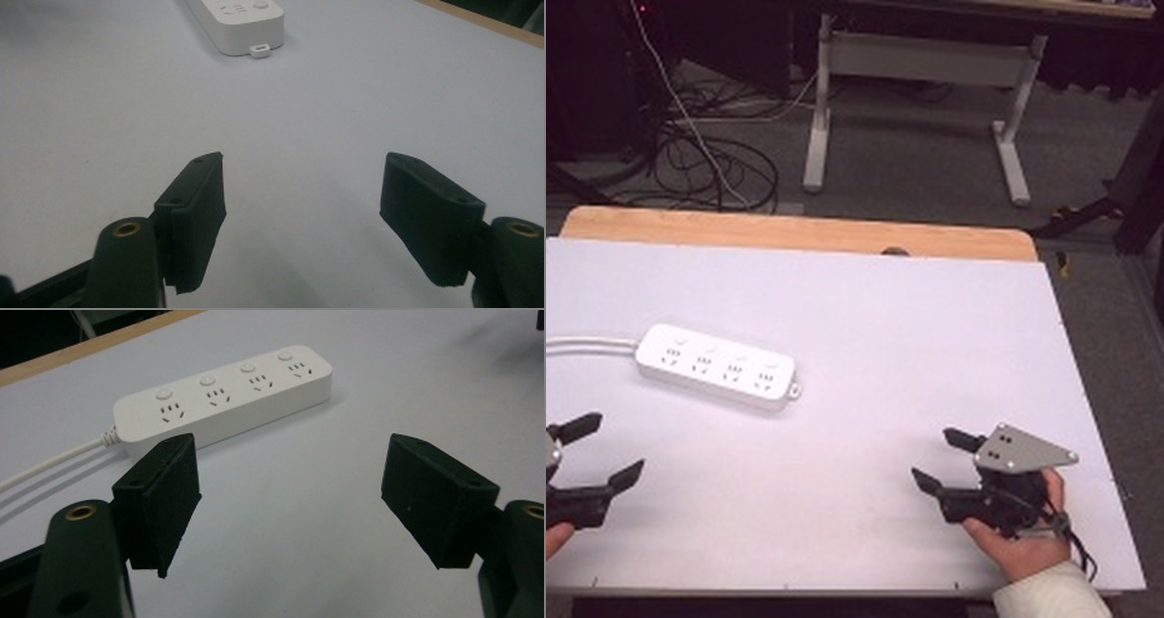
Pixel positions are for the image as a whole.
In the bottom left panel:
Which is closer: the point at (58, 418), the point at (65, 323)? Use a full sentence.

Looking at the point at (58, 418) and the point at (65, 323), the camera sits closer to the point at (58, 418).

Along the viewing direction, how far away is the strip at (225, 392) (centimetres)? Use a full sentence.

Looking through the camera, the strip at (225, 392) is about 25.1 cm away.

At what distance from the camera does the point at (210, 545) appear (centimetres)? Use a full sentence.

The camera sees the point at (210, 545) at a depth of 19.2 cm.

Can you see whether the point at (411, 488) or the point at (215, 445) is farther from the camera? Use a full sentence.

Comparing how far the point at (411, 488) and the point at (215, 445) are from the camera, the farther is the point at (215, 445).

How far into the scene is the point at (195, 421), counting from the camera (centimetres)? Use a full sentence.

From where the picture was taken, the point at (195, 421) is about 22.8 cm away.

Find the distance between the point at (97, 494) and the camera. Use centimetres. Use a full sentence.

As far as I can tell, the point at (97, 494) is 22.7 cm from the camera.

